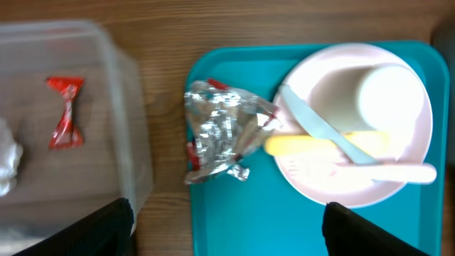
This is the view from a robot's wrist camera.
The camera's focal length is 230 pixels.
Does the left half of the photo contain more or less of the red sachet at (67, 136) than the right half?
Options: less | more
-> more
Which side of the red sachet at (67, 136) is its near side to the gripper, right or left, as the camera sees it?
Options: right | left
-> right
